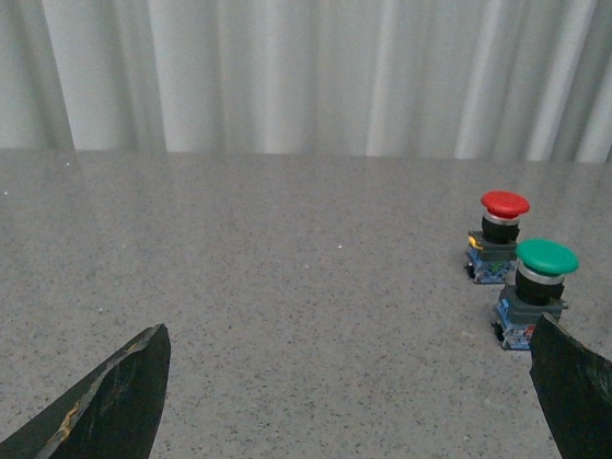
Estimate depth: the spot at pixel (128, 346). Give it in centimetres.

8.6 centimetres

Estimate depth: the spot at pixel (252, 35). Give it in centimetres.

63.3 centimetres

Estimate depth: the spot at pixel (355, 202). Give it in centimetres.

54.1 centimetres

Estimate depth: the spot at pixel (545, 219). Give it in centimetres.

50.8 centimetres

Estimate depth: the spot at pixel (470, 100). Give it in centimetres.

65.9 centimetres

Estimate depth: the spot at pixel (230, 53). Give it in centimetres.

65.4 centimetres

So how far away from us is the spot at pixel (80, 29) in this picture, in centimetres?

62.7 centimetres

